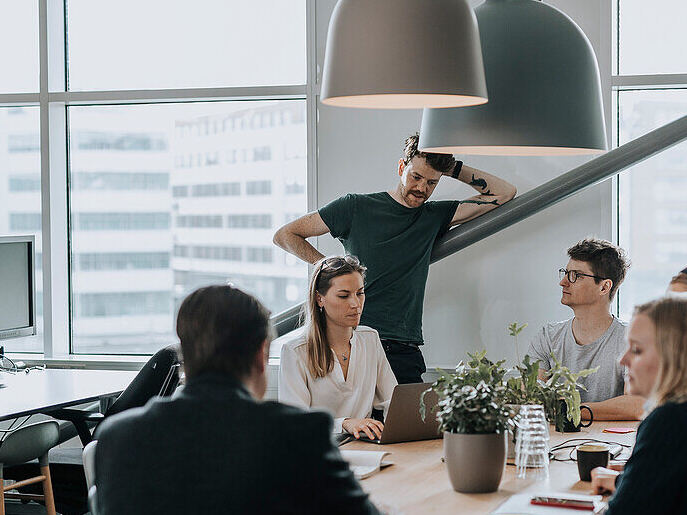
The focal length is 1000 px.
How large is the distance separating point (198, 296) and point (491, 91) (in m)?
1.03

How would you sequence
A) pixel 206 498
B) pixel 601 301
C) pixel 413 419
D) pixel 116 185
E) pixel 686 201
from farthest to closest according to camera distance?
pixel 116 185 > pixel 686 201 > pixel 601 301 > pixel 413 419 > pixel 206 498

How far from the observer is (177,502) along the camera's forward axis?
1.64 metres

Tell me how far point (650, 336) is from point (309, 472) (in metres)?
0.81

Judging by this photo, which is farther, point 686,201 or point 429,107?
point 686,201

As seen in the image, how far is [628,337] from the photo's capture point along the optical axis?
6.87 feet

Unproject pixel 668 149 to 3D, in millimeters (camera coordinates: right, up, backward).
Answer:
(1439, 480, -4334)

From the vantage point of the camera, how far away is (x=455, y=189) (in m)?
4.59

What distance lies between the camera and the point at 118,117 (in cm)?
531

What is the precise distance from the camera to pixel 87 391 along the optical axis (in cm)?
407

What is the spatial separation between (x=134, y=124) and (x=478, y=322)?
6.86 feet

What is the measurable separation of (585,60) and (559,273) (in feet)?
6.78

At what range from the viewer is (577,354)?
364 centimetres

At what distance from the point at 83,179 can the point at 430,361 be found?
2.12 metres

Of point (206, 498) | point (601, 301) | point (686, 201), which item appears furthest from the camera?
point (686, 201)

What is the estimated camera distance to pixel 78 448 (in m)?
4.84

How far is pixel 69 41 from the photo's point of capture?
17.6 ft

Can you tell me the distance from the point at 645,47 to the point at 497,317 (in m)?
1.41

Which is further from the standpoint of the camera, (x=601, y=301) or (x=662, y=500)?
(x=601, y=301)

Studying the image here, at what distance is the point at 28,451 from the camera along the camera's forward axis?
11.8 feet

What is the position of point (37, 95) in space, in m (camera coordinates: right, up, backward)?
(-1.57, 0.83, -5.30)

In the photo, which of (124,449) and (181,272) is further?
(181,272)

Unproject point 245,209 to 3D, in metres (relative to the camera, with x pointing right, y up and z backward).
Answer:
(-0.49, 0.24, -5.09)
